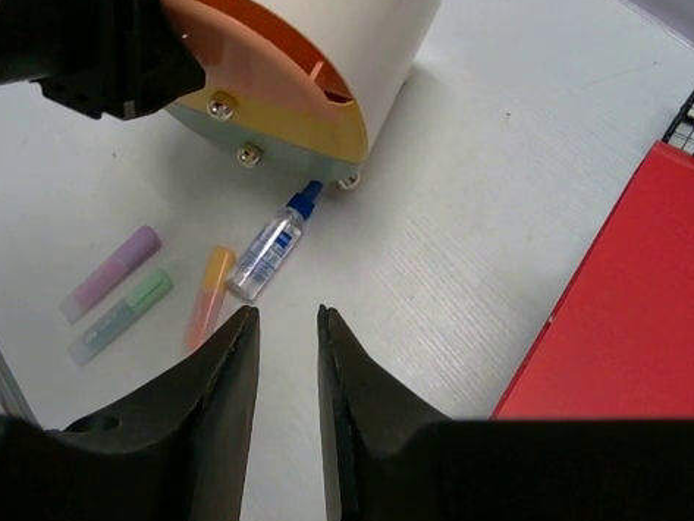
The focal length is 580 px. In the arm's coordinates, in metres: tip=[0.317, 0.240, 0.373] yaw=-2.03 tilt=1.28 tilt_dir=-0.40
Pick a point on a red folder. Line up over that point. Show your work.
Red folder: at (665, 323)
Where the gripper would land: (381, 438)
Error right in the picture ≈ 0.136 m
Error up in the picture ≈ 0.024 m
Picture right, in the arm's axes = (cos(yaw), sin(yaw)) = (cos(-2.03), sin(-2.03)) = (-0.443, -0.896)
Picture up, in the arm's axes = (-sin(yaw), cos(yaw)) = (0.896, -0.443)
Move = error right × picture right + error up × picture up = 0.136 × (-0.443, -0.896) + 0.024 × (0.896, -0.443) = (-0.039, -0.132) m
Target = tip + move = (0.317, 0.240) + (-0.039, -0.132) = (0.278, 0.108) m
Length of the move = √((-0.039)² + (-0.132)²) = 0.138 m
Lined up before the move (within 0.02 m)? 0.138 ≥ 0.02, so no
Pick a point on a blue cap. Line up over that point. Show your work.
Blue cap: at (302, 201)
Where the gripper would land: (381, 438)
Error right in the picture ≈ -0.063 m
Error up in the picture ≈ 0.208 m
Picture right, in the arm's axes = (cos(yaw), sin(yaw)) = (cos(-2.03), sin(-2.03)) = (-0.443, -0.896)
Picture up, in the arm's axes = (-sin(yaw), cos(yaw)) = (0.896, -0.443)
Move = error right × picture right + error up × picture up = -0.063 × (-0.443, -0.896) + 0.208 × (0.896, -0.443) = (0.214, -0.036) m
Target = tip + move = (0.317, 0.240) + (0.214, -0.036) = (0.531, 0.204) m
Length of the move = √(0.214² + (-0.036)²) = 0.217 m
Lined up before the move (within 0.02 m)? 0.217 ≥ 0.02, so no
